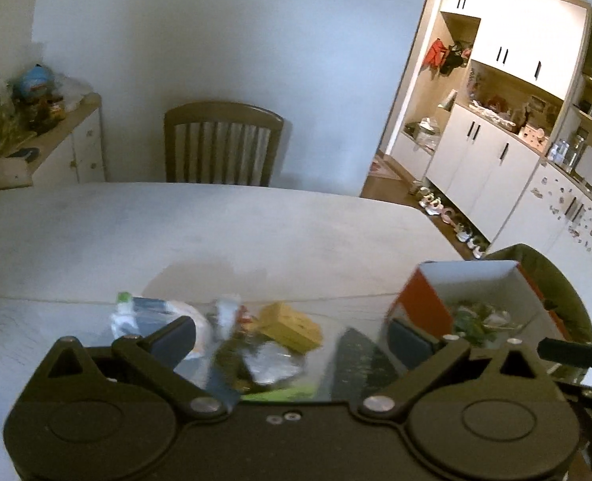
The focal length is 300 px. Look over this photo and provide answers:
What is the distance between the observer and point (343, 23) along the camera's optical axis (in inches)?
37.87

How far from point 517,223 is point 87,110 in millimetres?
2534

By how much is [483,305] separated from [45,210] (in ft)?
2.784

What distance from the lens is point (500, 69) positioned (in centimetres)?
160.7

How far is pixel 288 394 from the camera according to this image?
0.954ft

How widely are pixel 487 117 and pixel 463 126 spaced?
0.829 feet

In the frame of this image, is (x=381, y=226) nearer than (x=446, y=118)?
Yes

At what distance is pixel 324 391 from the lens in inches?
12.45

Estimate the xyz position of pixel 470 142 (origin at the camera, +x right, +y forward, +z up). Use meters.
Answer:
(1.452, 2.049, 0.828)

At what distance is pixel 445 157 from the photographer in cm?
233.8

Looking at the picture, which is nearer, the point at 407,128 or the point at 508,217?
the point at 508,217

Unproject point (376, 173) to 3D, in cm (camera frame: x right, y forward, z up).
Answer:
(80.1, 281.5, 67.1)

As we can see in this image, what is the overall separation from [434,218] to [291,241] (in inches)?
87.55

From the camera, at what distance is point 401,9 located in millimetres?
941

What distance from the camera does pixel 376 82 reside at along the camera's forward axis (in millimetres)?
1178

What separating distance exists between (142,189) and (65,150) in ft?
1.433

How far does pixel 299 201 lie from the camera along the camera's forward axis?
62.2 cm

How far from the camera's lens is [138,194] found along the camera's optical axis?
1.723ft

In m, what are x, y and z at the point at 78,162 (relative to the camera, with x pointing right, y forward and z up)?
(-0.742, 0.783, 0.275)

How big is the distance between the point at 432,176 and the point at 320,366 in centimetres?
263.6

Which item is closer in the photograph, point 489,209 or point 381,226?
point 381,226

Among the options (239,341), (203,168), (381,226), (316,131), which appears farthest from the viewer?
(316,131)

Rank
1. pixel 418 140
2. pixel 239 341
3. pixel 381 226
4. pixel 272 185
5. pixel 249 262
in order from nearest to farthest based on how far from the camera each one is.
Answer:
pixel 239 341 → pixel 249 262 → pixel 381 226 → pixel 272 185 → pixel 418 140
